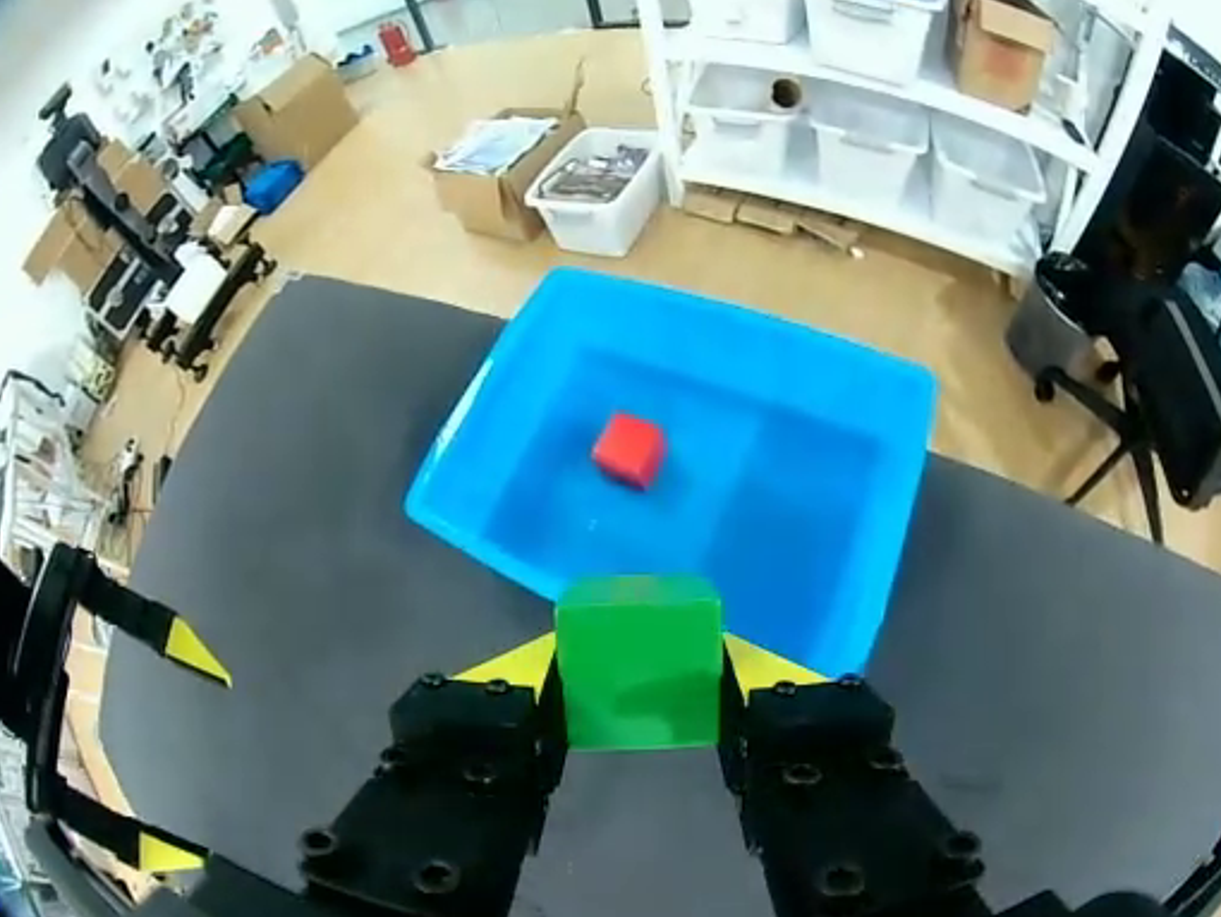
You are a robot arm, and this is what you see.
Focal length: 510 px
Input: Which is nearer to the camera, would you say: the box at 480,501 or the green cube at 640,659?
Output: the green cube
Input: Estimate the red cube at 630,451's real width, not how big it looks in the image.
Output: 36 mm
